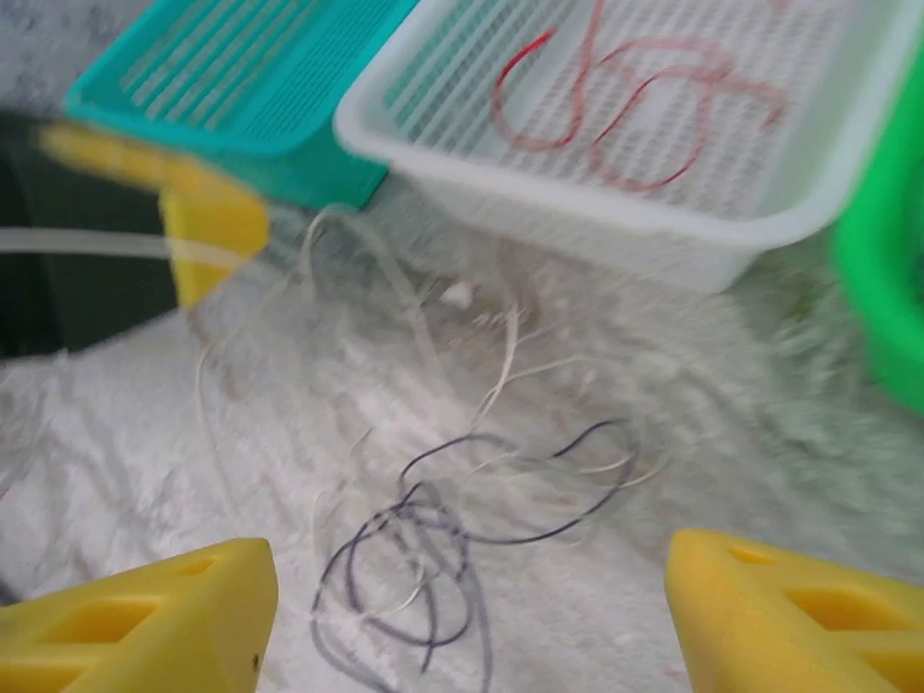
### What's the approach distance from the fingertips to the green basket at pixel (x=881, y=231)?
14 cm.

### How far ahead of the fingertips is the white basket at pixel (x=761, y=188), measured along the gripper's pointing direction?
28 cm.

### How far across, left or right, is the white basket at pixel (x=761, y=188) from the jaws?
Right: 18 cm.

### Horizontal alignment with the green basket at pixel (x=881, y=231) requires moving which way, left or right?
Right.

